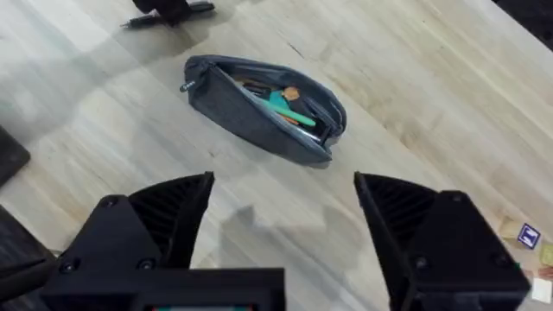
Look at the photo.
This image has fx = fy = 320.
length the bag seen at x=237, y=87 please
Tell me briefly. 23.3 cm or so.
